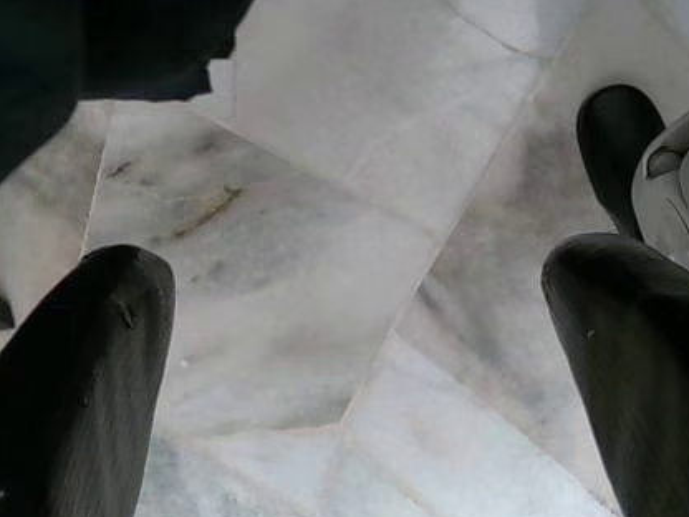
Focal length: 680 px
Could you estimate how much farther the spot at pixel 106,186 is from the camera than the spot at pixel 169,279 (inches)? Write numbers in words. Twenty-two inches
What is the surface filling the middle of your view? A marble tile floor
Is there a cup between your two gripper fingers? No, there isn't.
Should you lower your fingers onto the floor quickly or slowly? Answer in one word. Slowly
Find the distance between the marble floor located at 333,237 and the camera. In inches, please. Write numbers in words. Twenty-five inches
